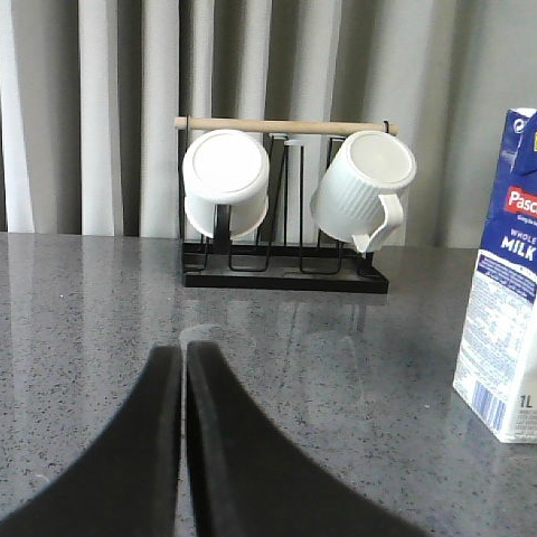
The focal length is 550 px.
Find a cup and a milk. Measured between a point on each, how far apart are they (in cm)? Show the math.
Cup: pixel (356, 207), depth ~ 54.6 cm
Milk: pixel (502, 375), depth ~ 34.7 cm
Gap in the image plane ~ 12.3 cm
Depth gap = 54.6 - 34.7 = 19.9 cm
Distance = sqrt(gap in the image plane**2 + depth gap**2) = sqrt(12.3**2 + 19.9**2) = 23.4 cm
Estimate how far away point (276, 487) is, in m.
0.066
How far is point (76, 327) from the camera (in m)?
0.481
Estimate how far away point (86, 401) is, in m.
0.371
